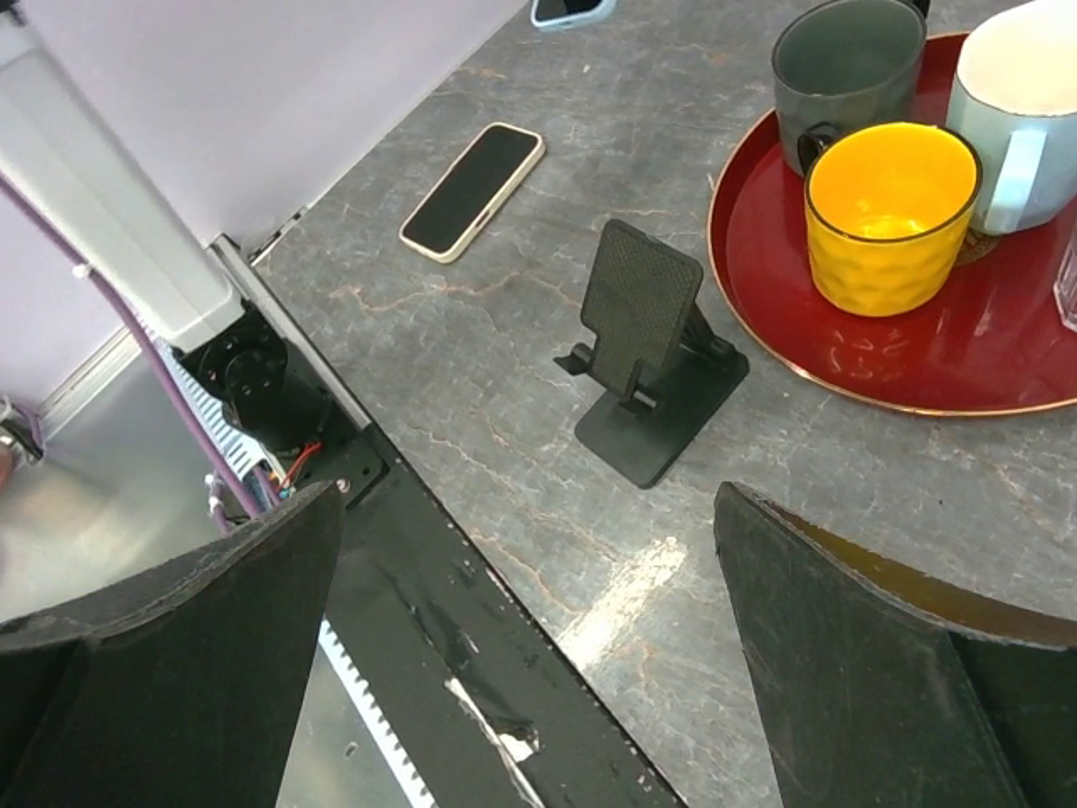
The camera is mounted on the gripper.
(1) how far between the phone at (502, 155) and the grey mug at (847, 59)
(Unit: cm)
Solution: Roughly 29.4 cm.
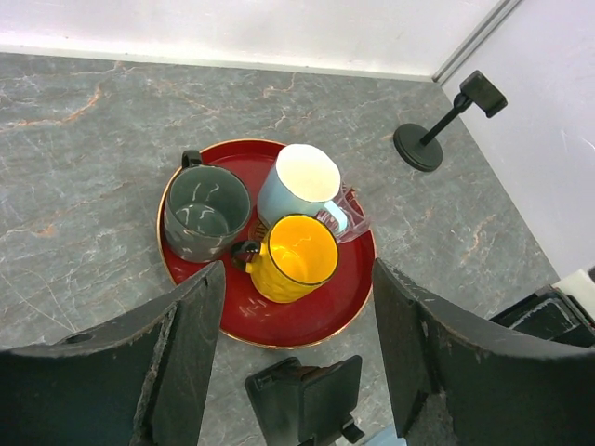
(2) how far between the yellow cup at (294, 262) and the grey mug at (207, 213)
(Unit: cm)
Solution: Roughly 12.9 cm.
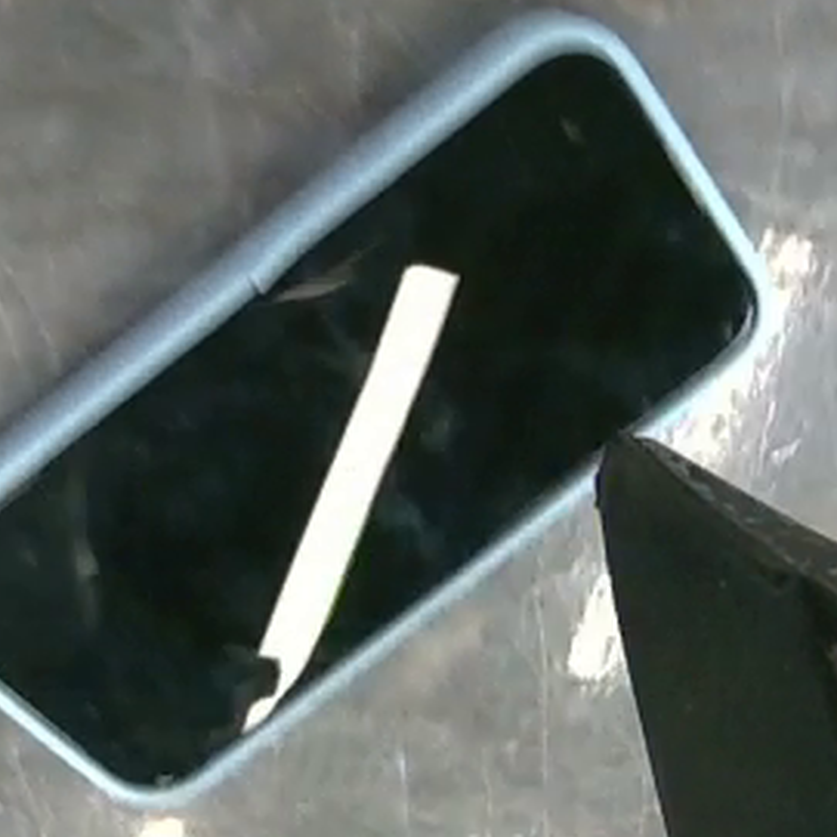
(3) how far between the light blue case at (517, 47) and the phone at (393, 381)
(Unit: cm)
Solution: Roughly 5.8 cm.
